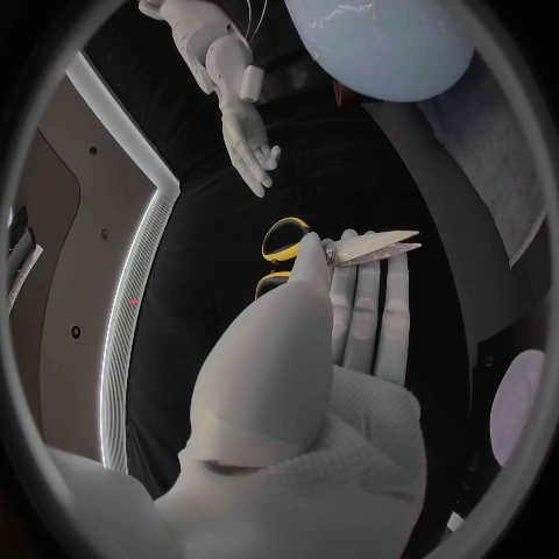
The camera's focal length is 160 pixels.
Question: Is pixel (202, 139) farther from the camera than pixel (257, 242), or is it the other way around?
Answer: pixel (202, 139)

Question: Can you tell me which is farther away, pixel (243, 214) or pixel (203, 158)?
Answer: pixel (203, 158)

Question: Say which is nearer to the lens: pixel (355, 134) or pixel (161, 236).
Answer: pixel (355, 134)

Question: i need the depth for pixel (213, 184)
Report lengths in centimetres. Round it.
Answer: 111 cm

